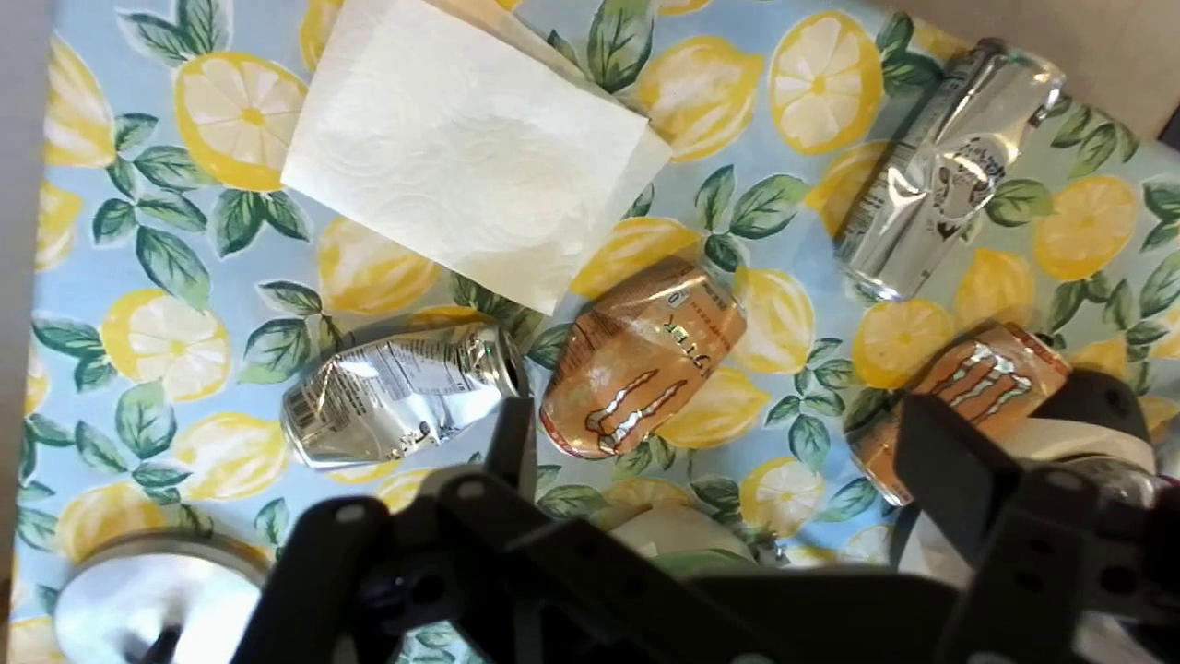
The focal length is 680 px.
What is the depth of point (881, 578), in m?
0.096
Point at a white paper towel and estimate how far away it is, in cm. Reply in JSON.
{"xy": [470, 158], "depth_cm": 40.5}
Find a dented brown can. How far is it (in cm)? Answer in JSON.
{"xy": [642, 360], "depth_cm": 42.3}
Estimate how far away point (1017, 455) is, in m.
0.505
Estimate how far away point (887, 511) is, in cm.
57.0
